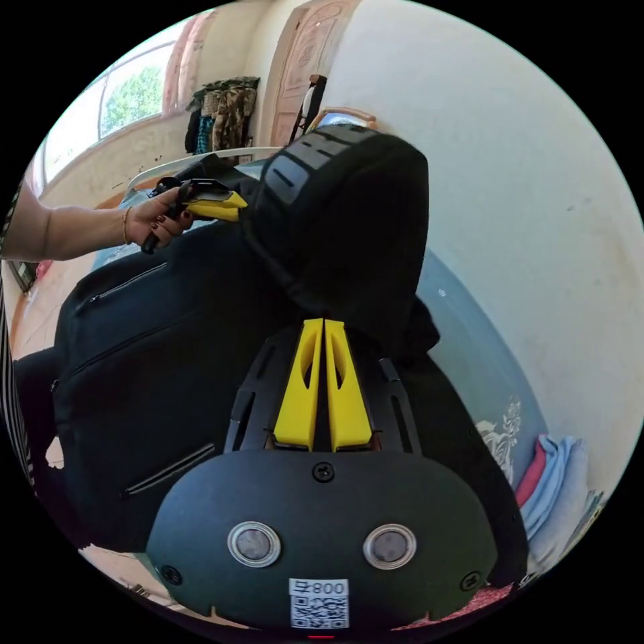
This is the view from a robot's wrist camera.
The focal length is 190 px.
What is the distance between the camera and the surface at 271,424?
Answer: 6.2 cm
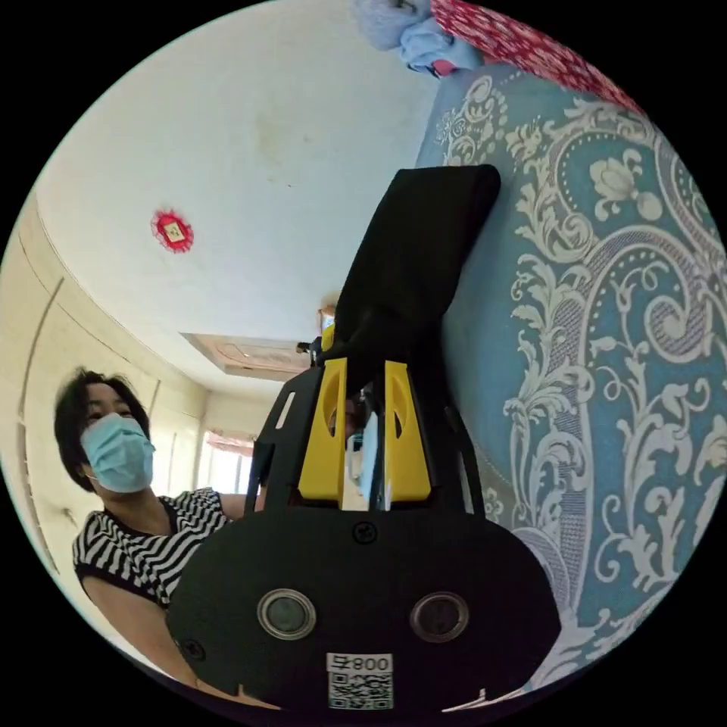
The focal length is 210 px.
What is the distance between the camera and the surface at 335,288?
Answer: 96.7 cm
